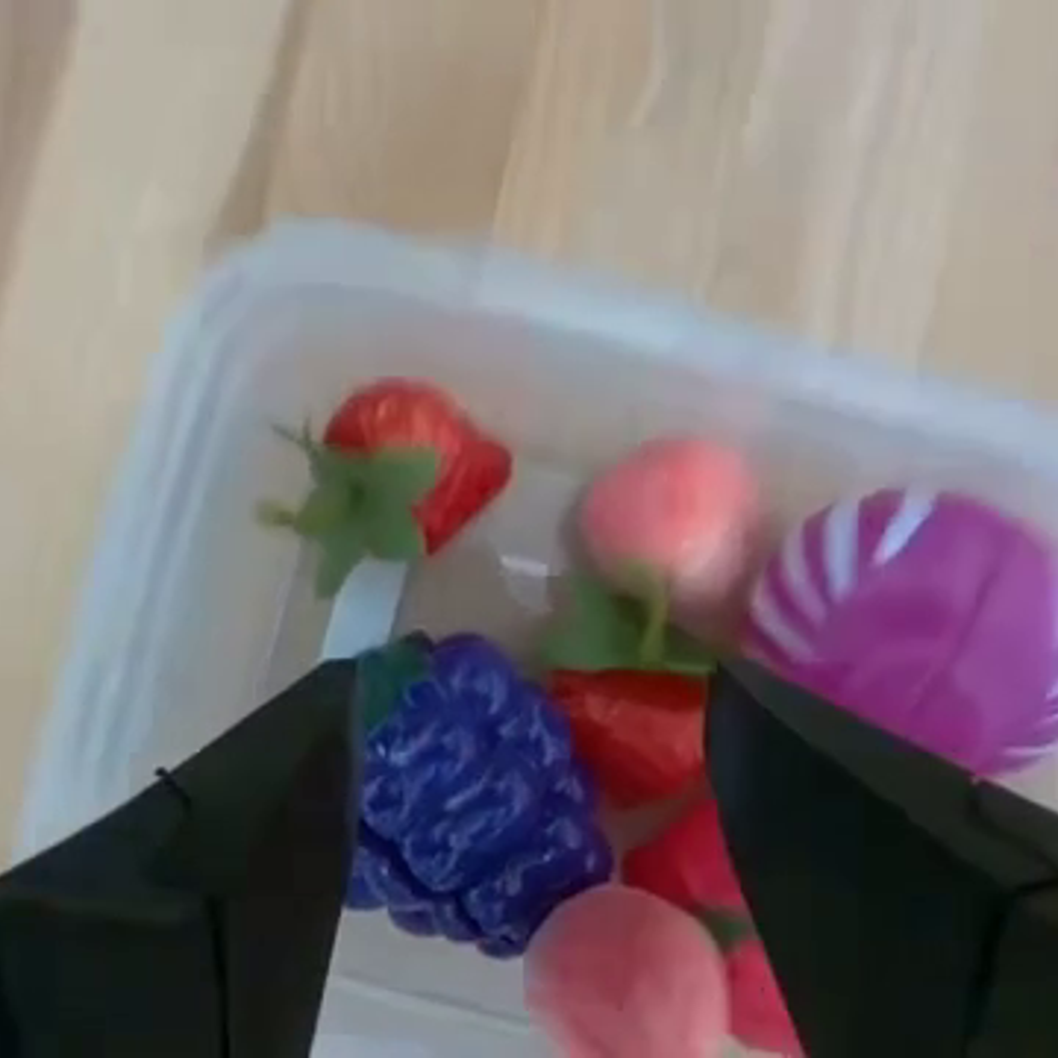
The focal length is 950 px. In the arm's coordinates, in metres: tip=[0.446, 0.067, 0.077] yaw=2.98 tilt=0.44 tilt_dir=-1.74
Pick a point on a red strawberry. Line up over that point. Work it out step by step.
Red strawberry: at (680, 868)
Where the gripper would land: (506, 673)
Gap right in the image ≈ 0.028 m
Gap up in the image ≈ -0.032 m
Image right, in the arm's axes = (cos(yaw), sin(yaw)) = (cos(2.98), sin(2.98)) = (-0.987, 0.161)
Image up, in the arm's axes = (-sin(yaw), cos(yaw)) = (-0.161, -0.987)
Move = gap right · image right + gap up · image up = 0.028 · (-0.987, 0.161) + (-0.032) · (-0.161, -0.987) = (-0.022, 0.036) m
Target = tip + move = (0.446, 0.067) + (-0.022, 0.036) = (0.424, 0.103) m
Distance to move = √((-0.022)² + 0.036²) = 0.042 m
Lined up already (within 0.02 m)? 0.042 ≥ 0.02, so no
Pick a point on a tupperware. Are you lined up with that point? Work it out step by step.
Tupperware: at (589, 365)
Where the gripper would land: (506, 673)
Gap right in the image ≈ 0.015 m
Gap up in the image ≈ 0.051 m
Image right, in the arm's axes = (cos(yaw), sin(yaw)) = (cos(2.98), sin(2.98)) = (-0.987, 0.161)
Image up, in the arm's axes = (-sin(yaw), cos(yaw)) = (-0.161, -0.987)
Move = gap right · image right + gap up · image up = 0.015 · (-0.987, 0.161) + 0.051 · (-0.161, -0.987) = (-0.023, -0.048) m
Target = tip + move = (0.446, 0.067) + (-0.023, -0.048) = (0.423, 0.019) m
Distance to move = √((-0.023)² + (-0.048)²) = 0.053 m
Lined up (within 0.02 m)? 0.053 ≥ 0.02, so no
